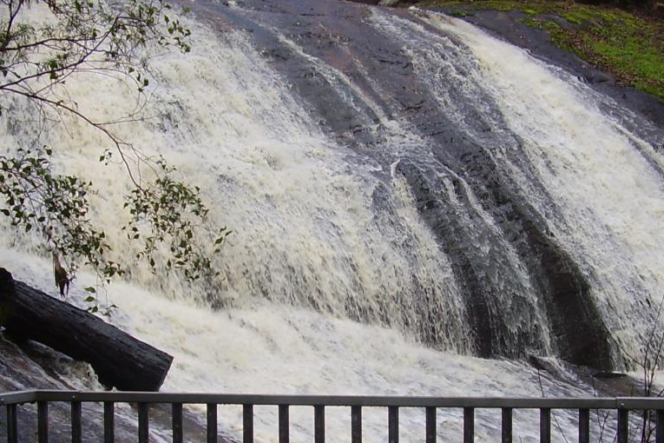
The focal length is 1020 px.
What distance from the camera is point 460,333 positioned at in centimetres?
1186

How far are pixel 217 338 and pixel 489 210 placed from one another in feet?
15.8

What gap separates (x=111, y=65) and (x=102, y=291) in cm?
454

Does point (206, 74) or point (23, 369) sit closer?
point (23, 369)

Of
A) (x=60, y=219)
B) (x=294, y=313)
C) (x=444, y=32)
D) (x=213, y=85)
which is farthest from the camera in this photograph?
(x=444, y=32)

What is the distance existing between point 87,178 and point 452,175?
197 inches

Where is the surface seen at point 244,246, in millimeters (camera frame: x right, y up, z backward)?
(-980, -277, -11450)

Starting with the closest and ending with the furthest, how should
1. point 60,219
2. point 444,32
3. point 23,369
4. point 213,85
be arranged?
point 60,219
point 23,369
point 213,85
point 444,32

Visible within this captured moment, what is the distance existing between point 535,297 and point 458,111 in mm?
4016

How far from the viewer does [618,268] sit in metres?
13.2

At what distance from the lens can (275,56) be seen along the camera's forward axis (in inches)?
620

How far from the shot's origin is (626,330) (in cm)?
1249

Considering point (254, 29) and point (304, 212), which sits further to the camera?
point (254, 29)

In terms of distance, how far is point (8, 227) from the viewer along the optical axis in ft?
32.8

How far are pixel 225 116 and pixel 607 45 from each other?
386 inches

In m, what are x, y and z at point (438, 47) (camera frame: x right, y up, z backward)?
(1.83, 2.98, -17.64)

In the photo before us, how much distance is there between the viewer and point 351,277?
38.7 feet

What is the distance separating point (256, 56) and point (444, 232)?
4.57 m

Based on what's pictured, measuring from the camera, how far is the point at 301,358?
1016 cm

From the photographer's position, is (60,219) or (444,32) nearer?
(60,219)

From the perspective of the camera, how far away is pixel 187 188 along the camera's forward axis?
6.62m

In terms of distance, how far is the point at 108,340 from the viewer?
7890 millimetres

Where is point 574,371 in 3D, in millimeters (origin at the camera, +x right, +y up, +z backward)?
(2808, -1736, -11833)
